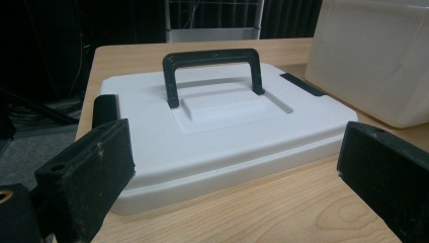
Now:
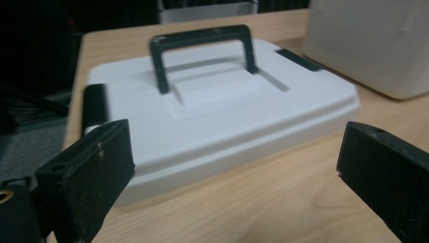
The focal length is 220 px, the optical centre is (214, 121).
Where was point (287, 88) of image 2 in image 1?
[292, 110]
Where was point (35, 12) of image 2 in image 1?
[48, 24]
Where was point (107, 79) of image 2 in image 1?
[119, 90]
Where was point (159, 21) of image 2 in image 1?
[166, 40]
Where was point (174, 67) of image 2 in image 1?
[184, 83]
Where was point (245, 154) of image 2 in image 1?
[250, 171]
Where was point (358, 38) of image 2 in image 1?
[359, 68]
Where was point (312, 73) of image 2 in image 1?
[315, 98]
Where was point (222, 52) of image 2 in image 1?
[229, 72]
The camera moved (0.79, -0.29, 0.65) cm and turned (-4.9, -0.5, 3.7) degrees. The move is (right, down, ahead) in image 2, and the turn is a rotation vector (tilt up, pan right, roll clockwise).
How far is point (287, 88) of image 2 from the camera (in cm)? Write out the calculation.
In image 1: (292, 110)
Lens distortion: small
Corrected for the turn = (292, 110) rotated by (4.9, 0.5, -3.7) degrees = (293, 86)
Disparity in x = 293 - 287 = 6 px, too small to triangulate
Estimated depth ≈ 20.6 cm
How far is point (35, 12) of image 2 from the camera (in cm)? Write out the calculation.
In image 1: (48, 24)
Lens distortion: small
Corrected for the turn = (48, 24) rotated by (4.9, 0.5, -3.7) degrees = (38, 13)
Disparity in x = 38 - 35 = 3 px, too small to triangulate
Estimated depth ≈ 131.5 cm
